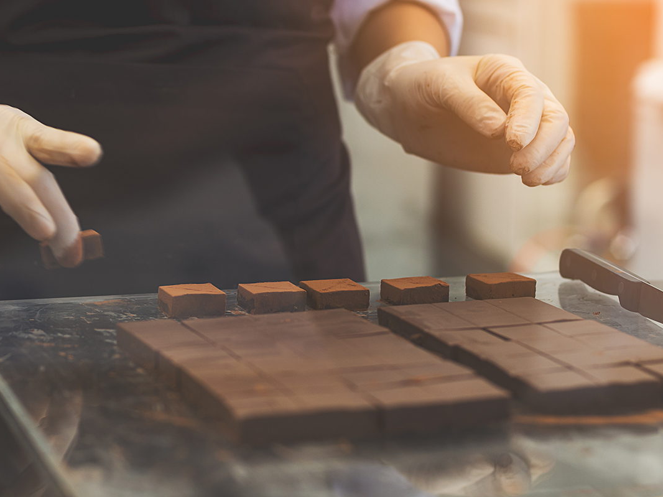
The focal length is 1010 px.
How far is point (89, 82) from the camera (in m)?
0.88
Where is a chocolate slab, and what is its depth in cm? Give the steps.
Pixel: (311, 374)
Edges: (125, 352), (504, 395)
Size in the image = sqrt((504 - 125)**2 + (395 - 352)**2) = 381 px
Real size ~ 20.1 cm
Distance from the camera = focal length * real size / size in the image = 1010 * 20.1 / 381 = 53.3 cm
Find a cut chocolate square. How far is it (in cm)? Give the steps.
Pixel: (441, 406)
Edges: (379, 409), (509, 401)
Size in the image = sqrt((509 - 379)**2 + (409 - 401)**2) = 130 px
Real size ~ 6.4 cm
Distance from the camera = focal length * real size / size in the image = 1010 * 6.4 / 130 = 49.7 cm
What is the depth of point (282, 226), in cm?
96.4
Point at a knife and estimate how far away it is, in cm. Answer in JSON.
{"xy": [632, 292], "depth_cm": 71.0}
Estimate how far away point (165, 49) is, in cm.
88.3
